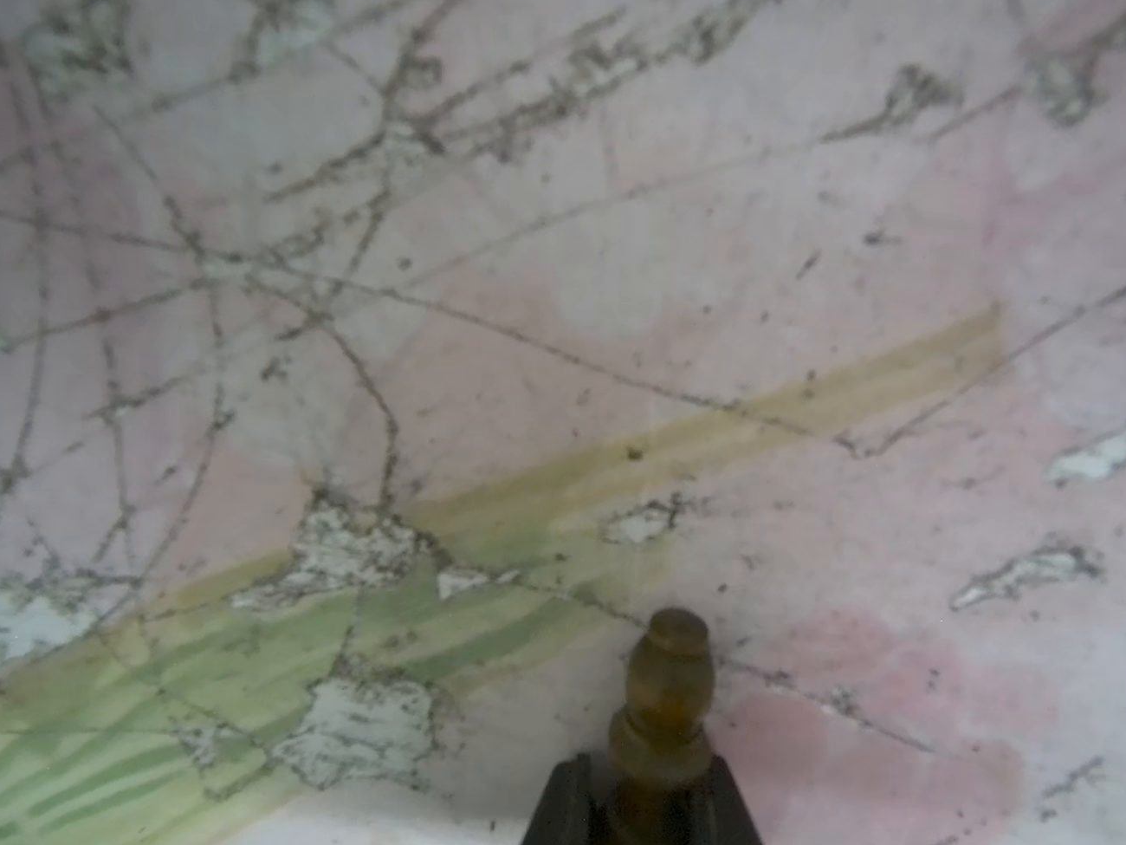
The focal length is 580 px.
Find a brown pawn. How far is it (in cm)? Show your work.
Pixel: (657, 740)
Edge pixels: (612, 760), (703, 775)
Apparent size = sqrt((703 - 612)^2 + (775 - 760)^2) = 92 px
Physical size ≈ 1.3 cm
Depth = focal length * physical size / apparent size = 580 * 1.3 / 92 = 8.2 cm
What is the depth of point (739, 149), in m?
0.068
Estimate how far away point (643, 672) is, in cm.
8.3
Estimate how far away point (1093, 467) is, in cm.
8.0
